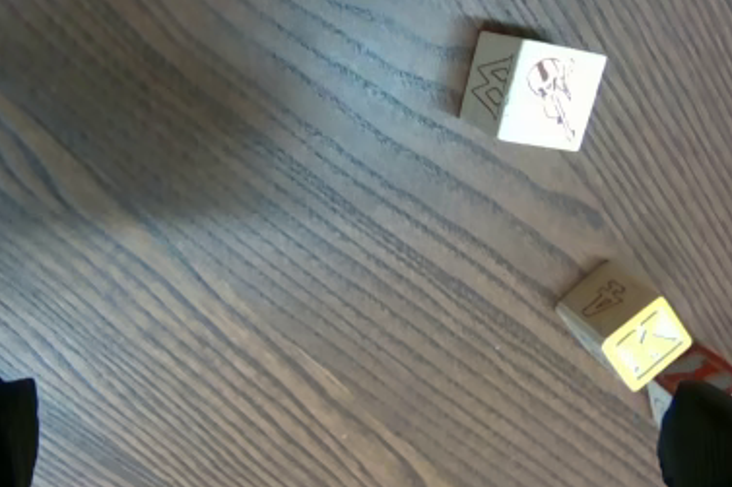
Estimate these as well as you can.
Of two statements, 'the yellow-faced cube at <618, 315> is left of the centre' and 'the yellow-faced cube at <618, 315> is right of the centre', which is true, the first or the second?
the second

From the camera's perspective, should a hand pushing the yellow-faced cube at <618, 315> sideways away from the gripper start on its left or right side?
left

